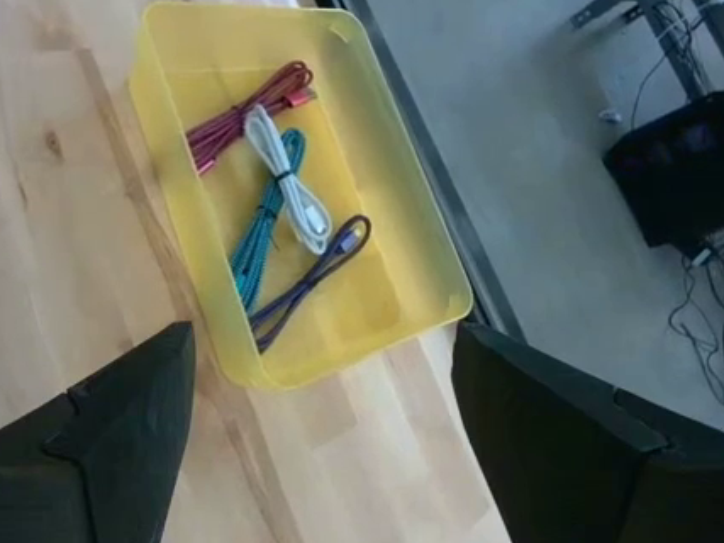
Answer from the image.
Question: Given the gripper's current pointing direction, how far ahead of the fingertips is the yellow bin located at <212, 48>, in meters?
Answer: 0.346

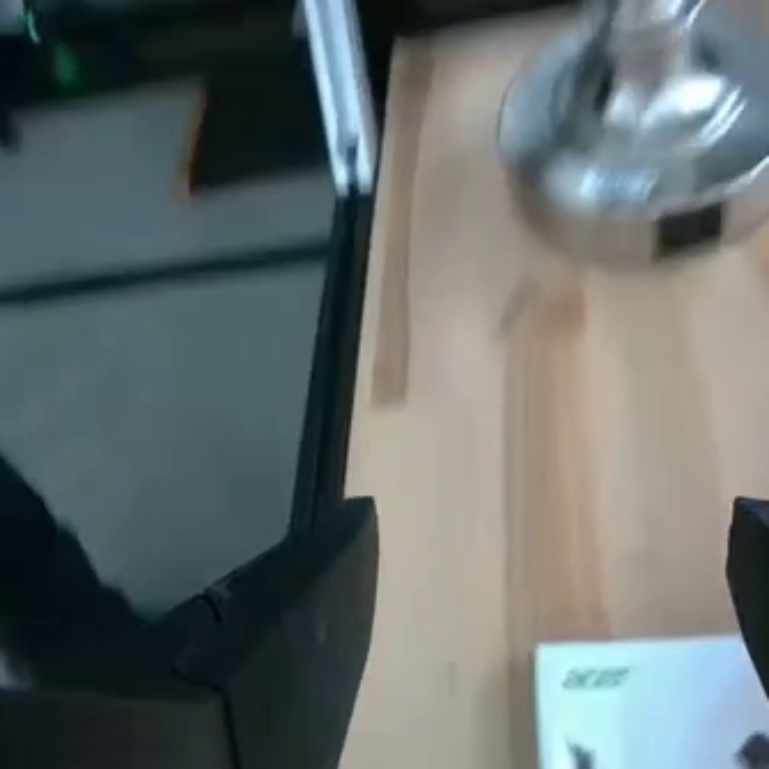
Question: Given the gripper's current pointing direction, how far ahead of the fingertips is the white Acer box located at <666, 756>, in meters?
Answer: 0.068

